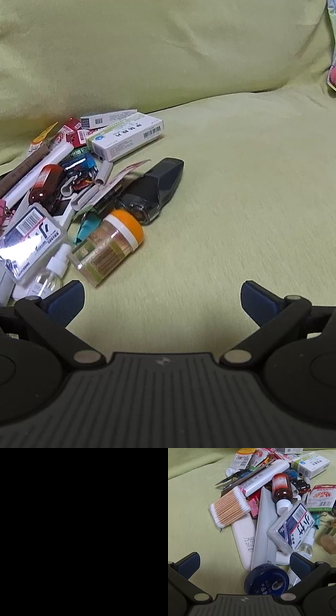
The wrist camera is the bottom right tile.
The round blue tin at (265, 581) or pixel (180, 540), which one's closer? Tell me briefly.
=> The closer one is the round blue tin at (265, 581).
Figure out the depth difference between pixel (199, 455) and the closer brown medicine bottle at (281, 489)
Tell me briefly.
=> Looks like 131 mm.
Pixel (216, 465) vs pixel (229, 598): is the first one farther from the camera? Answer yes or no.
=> Yes.
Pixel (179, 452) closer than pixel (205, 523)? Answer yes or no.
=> No.
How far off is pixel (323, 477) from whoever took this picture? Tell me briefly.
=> The depth is 384 mm.
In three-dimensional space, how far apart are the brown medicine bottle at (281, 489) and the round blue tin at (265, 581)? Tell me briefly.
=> ~189 mm
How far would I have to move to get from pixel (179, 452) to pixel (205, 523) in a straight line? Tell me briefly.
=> Roughly 272 mm.
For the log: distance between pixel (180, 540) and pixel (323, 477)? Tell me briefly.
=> Looks like 417 mm.
